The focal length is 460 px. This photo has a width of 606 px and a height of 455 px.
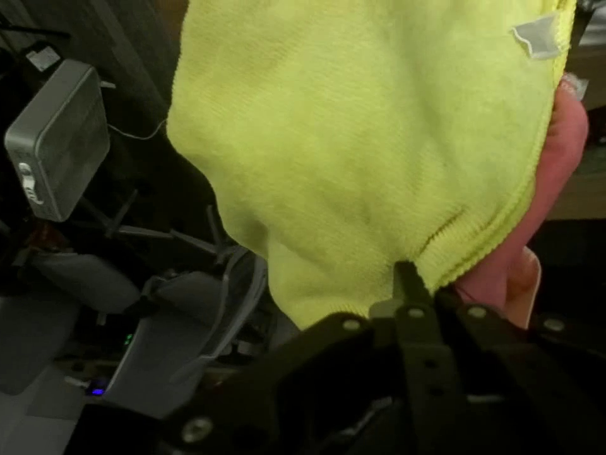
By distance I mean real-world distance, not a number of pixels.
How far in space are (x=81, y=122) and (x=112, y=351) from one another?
4.990 ft

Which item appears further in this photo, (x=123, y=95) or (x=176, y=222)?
(x=176, y=222)

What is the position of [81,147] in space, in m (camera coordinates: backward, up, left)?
(-2.058, 0.341, 0.943)

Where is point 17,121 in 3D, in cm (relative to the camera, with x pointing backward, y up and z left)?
(-172.9, 37.6, 101.0)

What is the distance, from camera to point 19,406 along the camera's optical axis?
3.034 metres

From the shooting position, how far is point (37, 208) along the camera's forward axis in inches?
79.19

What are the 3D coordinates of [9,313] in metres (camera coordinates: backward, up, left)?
(-2.411, -0.428, 1.451)

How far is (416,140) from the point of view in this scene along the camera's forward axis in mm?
146

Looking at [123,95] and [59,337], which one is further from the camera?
[59,337]

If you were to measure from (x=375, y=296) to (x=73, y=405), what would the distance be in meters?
3.602

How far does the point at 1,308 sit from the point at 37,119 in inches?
44.82

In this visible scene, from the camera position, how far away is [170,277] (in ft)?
7.984

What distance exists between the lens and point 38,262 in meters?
2.391

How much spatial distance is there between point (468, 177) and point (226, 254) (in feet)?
8.546

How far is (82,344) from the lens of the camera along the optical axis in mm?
2913

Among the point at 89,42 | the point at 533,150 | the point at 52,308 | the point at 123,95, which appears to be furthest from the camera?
the point at 52,308

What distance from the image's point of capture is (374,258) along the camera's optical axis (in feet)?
0.483

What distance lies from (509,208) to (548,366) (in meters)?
0.062

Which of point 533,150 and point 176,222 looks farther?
point 176,222

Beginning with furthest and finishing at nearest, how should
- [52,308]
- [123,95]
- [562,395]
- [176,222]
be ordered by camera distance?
[176,222] → [52,308] → [123,95] → [562,395]

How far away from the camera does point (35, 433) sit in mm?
3057

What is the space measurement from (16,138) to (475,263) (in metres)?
1.895

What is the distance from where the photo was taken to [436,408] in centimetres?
8.2
